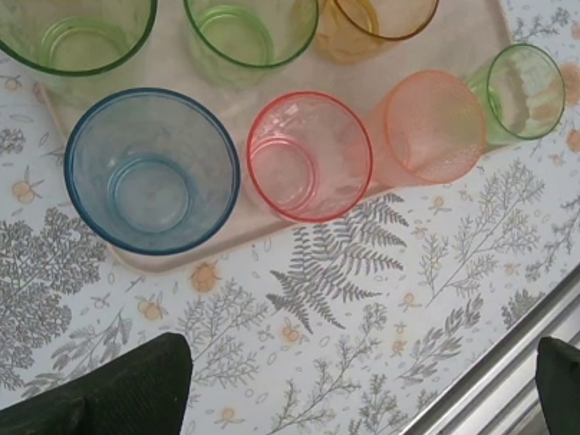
[request] How far to the left or right of where the gripper is pointing is the tray @ (468, 32)? (in centimeters)
[reply] right: 9.4
[request] Would moving the gripper 20 cm in its pointing direction leave it still before the tray @ (468, 32)? Reply YES or NO.
[reply] YES
